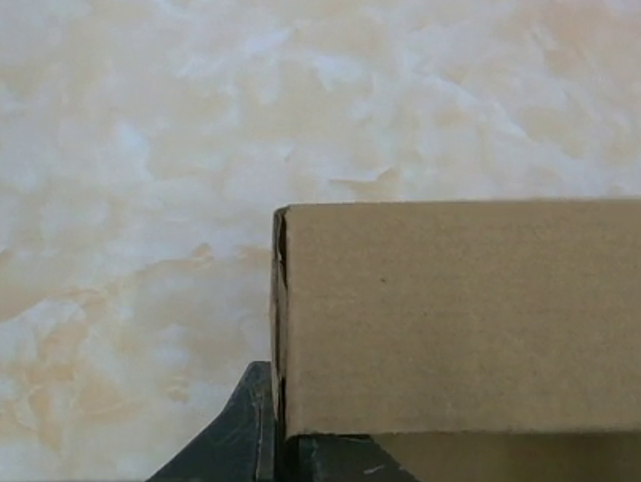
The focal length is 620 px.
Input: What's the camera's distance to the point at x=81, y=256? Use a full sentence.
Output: Relative to the camera, the point at x=81, y=256 sits at a depth of 222 mm.
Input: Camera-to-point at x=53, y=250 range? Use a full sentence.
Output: By my estimate, the point at x=53, y=250 is 222 mm from the camera.
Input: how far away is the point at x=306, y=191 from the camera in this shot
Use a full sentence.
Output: By my estimate, the point at x=306, y=191 is 242 mm from the camera.
